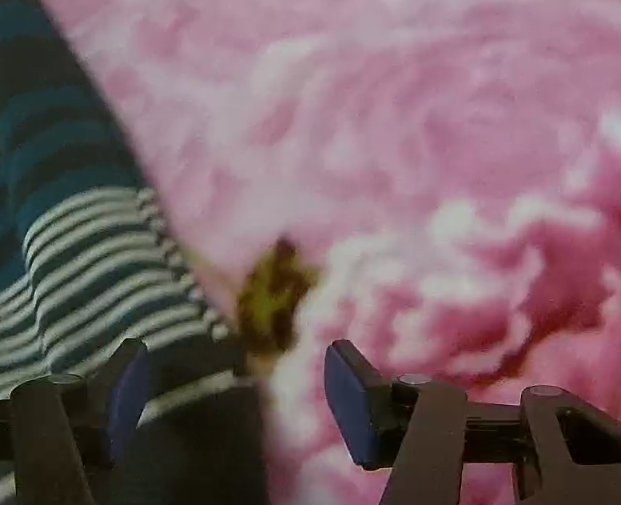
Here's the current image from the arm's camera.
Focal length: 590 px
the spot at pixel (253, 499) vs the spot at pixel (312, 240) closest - The spot at pixel (253, 499).
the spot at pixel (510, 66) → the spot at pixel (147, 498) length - 180 mm.
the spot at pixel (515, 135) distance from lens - 187 mm.
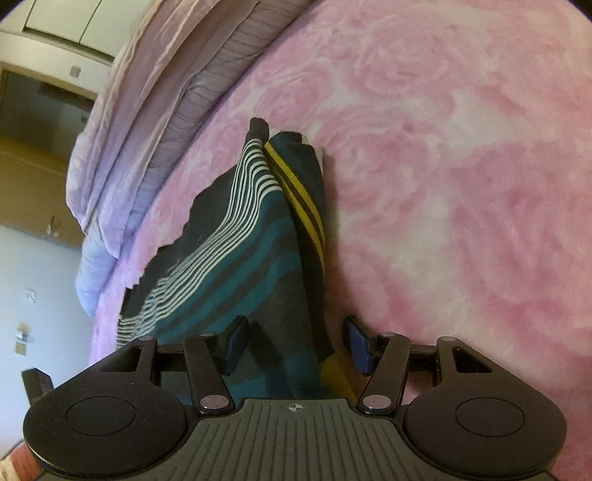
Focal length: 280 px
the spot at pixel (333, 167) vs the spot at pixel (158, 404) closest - The spot at pixel (158, 404).
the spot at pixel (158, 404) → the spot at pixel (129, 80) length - 515 mm.
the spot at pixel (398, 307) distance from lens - 124 mm.
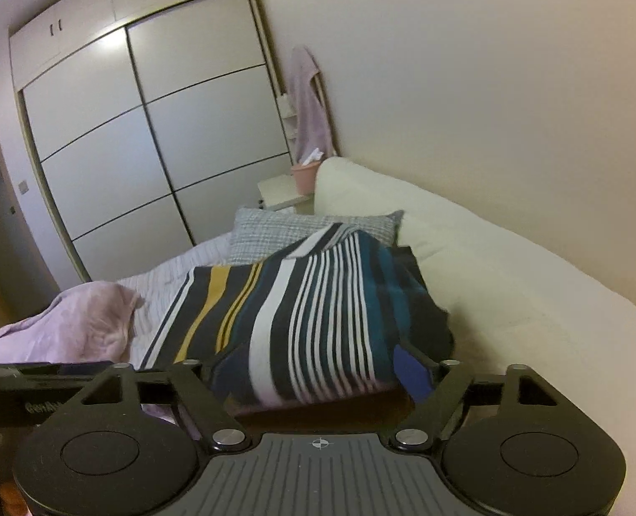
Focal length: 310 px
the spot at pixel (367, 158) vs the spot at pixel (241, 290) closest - The spot at pixel (241, 290).
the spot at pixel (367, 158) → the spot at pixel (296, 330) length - 881 mm.
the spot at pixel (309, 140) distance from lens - 1361 mm.
